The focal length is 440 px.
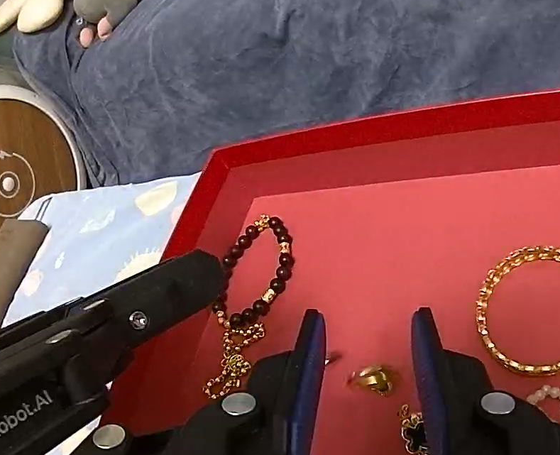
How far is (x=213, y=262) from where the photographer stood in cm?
14.8

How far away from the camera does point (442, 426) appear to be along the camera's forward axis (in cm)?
7.2

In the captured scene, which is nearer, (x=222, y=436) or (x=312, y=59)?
(x=222, y=436)

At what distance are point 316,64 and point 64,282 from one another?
52.5cm

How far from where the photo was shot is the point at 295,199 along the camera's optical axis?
0.911 feet

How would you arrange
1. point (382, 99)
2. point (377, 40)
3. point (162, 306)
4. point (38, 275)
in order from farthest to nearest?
point (382, 99) → point (377, 40) → point (38, 275) → point (162, 306)

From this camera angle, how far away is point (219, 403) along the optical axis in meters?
0.083

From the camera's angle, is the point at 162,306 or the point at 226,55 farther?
the point at 226,55

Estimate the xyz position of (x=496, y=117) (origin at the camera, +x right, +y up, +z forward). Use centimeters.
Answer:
(10.0, 5.2, 18.1)

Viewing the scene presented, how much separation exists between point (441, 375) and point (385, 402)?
102mm

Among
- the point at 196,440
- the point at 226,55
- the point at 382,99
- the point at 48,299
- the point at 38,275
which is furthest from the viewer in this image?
the point at 226,55

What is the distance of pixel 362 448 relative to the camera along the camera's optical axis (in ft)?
0.559

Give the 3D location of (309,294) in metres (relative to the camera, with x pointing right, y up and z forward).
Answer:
(0.015, -0.036, 0.233)

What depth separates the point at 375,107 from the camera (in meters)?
0.699

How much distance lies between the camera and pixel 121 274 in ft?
1.115

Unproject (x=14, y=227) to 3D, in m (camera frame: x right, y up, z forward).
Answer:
(-0.363, -0.004, 0.513)

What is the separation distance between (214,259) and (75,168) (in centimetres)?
118.3

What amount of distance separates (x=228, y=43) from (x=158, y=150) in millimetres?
394

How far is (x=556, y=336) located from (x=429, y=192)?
105 millimetres

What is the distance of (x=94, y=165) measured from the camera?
120.1 centimetres

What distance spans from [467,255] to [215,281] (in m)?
0.119

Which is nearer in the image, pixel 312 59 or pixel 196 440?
pixel 196 440

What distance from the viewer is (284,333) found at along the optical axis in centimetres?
22.7
